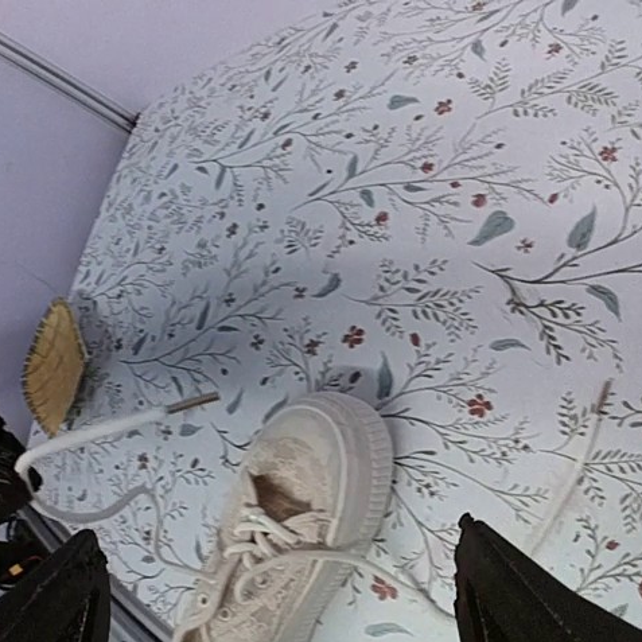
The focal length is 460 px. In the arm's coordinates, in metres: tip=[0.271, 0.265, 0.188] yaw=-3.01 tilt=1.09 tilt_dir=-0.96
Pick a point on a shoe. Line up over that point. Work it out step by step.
Shoe: at (314, 500)
Where the gripper would land: (499, 523)
Offset right in the picture ~ -0.090 m
Offset up in the picture ~ 0.025 m
Picture right, in the arm's axes = (cos(yaw), sin(yaw)) = (cos(-3.01), sin(-3.01)) = (-0.991, -0.131)
Picture up, in the arm's axes = (-sin(yaw), cos(yaw)) = (0.131, -0.991)
Move = offset right * picture right + offset up * picture up = -0.090 * (-0.991, -0.131) + 0.025 * (0.131, -0.991) = (0.092, -0.013) m
Goal = tip + move = (0.271, 0.265) + (0.092, -0.013) = (0.363, 0.252) m
Distance to move = sqrt(0.092**2 + (-0.013)**2) = 0.093 m
Lined up before the move (within 0.02 m)? 0.093 >= 0.02, so no
